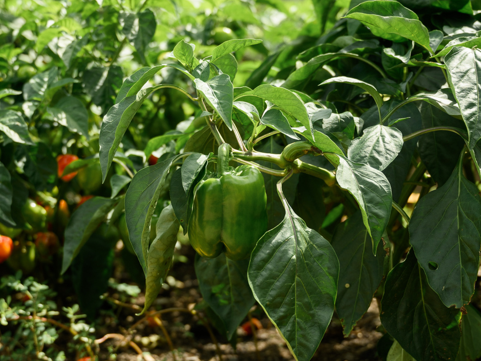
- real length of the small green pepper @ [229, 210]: 8.0 centimeters
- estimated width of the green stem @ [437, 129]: 0.3 centimeters
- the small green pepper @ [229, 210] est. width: 5.4 centimeters
